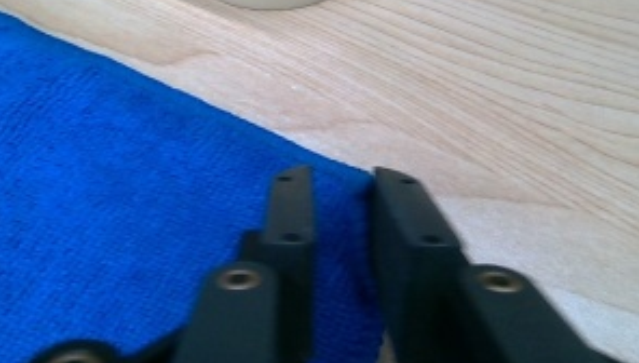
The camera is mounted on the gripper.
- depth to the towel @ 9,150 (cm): 12
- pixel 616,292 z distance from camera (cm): 11
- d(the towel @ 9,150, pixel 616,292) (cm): 16
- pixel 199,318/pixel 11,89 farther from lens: pixel 11,89
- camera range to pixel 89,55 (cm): 14
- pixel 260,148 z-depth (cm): 12
